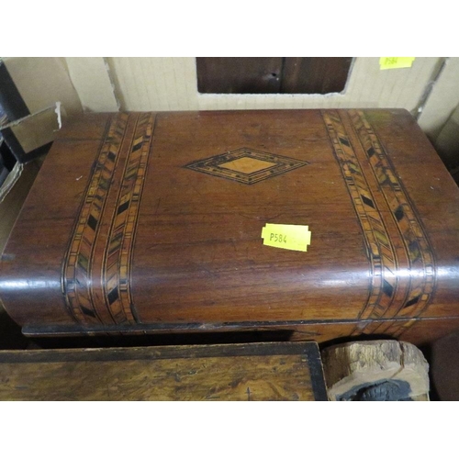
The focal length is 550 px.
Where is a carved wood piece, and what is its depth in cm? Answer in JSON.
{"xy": [375, 372], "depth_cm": 30.5}
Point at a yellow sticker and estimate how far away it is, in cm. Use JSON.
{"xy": [286, 236], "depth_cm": 28.6}
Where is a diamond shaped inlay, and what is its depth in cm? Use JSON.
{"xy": [246, 165], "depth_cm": 31.9}
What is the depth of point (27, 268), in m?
0.280
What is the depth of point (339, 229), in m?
0.290
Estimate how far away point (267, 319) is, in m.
0.294
